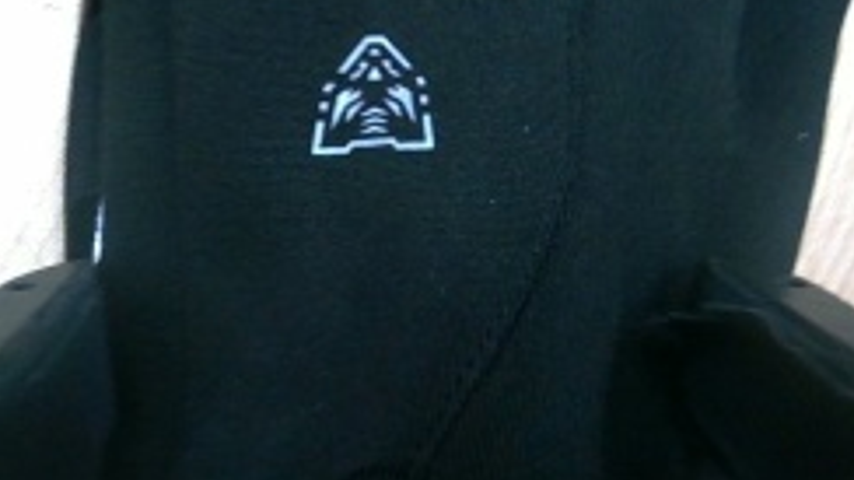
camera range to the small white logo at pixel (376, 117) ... 9 cm.
